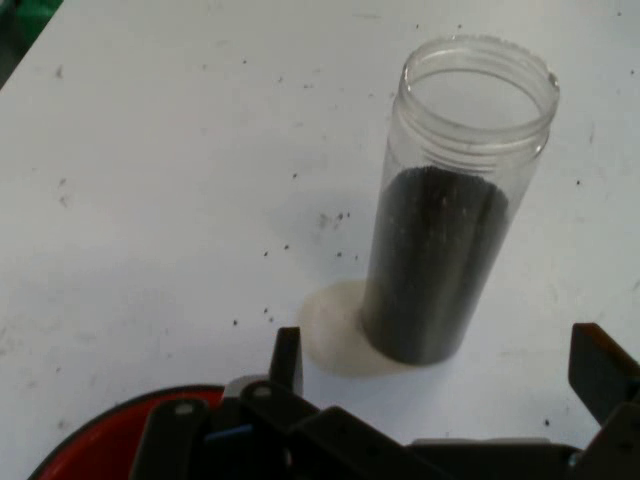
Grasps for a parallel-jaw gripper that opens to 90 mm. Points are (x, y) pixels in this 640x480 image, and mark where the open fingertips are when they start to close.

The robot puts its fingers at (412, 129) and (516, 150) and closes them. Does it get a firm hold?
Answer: No

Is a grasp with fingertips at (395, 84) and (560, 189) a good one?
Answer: Yes

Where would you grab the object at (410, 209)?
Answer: [[367, 118], [566, 161]]

